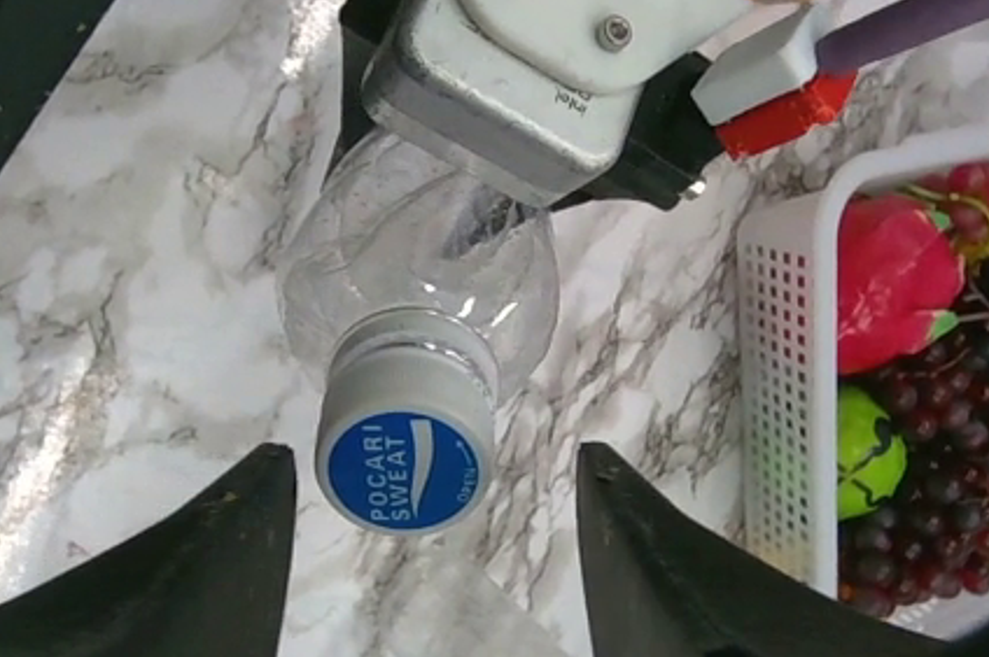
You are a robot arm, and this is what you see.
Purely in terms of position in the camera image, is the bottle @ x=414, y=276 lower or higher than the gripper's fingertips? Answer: Higher.
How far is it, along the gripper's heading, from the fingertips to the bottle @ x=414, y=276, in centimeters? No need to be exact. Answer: 4 centimeters.
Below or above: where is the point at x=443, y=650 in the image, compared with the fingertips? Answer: Below.
